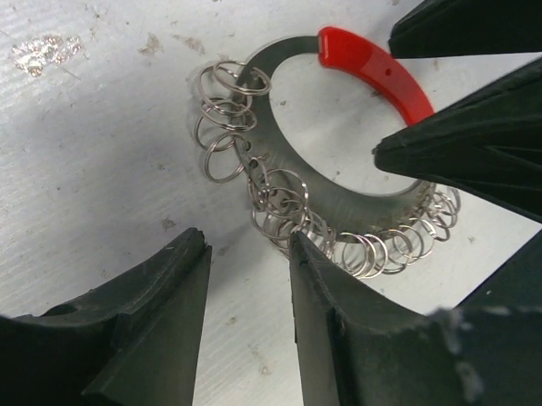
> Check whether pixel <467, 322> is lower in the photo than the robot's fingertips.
Yes
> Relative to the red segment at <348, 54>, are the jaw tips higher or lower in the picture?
Lower
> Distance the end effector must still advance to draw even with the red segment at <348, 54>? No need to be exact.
0.08 m
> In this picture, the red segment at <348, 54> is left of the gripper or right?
Right
